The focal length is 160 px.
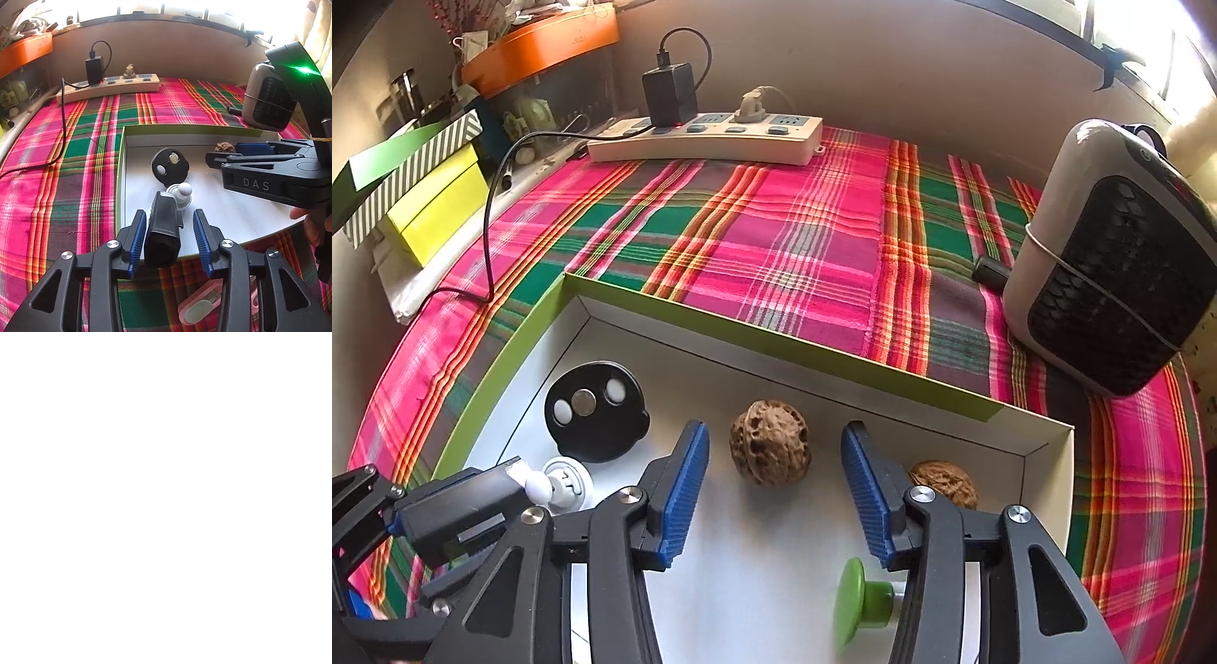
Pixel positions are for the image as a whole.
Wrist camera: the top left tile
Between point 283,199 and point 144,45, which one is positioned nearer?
point 283,199

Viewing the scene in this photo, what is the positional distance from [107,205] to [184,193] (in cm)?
7.9

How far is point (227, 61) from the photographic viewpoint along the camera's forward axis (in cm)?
43.3

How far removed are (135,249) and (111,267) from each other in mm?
19

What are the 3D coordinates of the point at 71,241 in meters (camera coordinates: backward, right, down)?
(-0.118, -0.091, 0.071)

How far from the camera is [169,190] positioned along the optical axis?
14.5 cm

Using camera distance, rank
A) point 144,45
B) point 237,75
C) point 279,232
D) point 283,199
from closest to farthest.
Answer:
1. point 283,199
2. point 279,232
3. point 144,45
4. point 237,75

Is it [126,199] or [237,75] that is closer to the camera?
[126,199]

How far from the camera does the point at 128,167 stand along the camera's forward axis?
18.0cm

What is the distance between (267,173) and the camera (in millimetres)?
81

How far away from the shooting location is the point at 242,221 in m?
0.144

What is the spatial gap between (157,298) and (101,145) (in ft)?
0.634

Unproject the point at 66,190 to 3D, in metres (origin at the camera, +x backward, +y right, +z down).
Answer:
(-0.154, -0.115, 0.027)

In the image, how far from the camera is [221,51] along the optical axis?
1.336ft

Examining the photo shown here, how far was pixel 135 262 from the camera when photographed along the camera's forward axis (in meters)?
0.070

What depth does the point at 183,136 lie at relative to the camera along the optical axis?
199 millimetres

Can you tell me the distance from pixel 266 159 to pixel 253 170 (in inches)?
1.01

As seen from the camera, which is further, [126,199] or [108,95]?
[108,95]

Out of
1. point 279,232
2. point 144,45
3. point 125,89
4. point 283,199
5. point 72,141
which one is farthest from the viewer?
point 144,45

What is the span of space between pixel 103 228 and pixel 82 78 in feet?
1.693

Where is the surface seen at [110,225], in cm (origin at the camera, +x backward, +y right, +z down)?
(-13.4, -5.2, 5.6)

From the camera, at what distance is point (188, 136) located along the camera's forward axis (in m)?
0.201

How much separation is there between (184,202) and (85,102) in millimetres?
311
